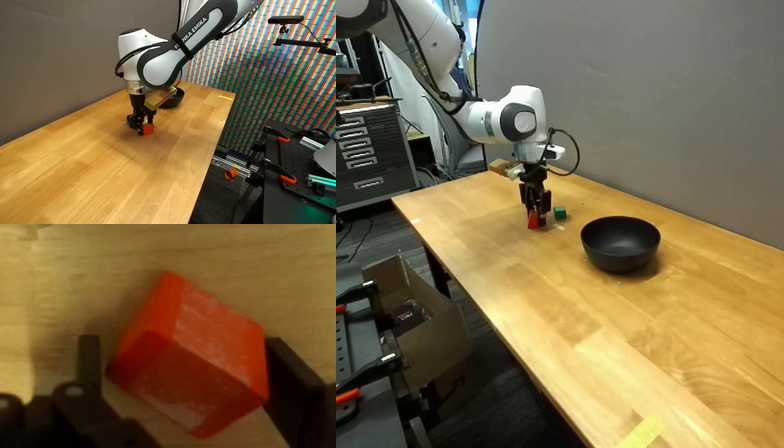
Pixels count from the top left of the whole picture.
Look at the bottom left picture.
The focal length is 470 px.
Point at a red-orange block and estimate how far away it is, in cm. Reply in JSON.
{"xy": [199, 353], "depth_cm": 13.6}
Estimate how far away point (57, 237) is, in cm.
16.2
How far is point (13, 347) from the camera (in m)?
0.174
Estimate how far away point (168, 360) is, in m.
0.140
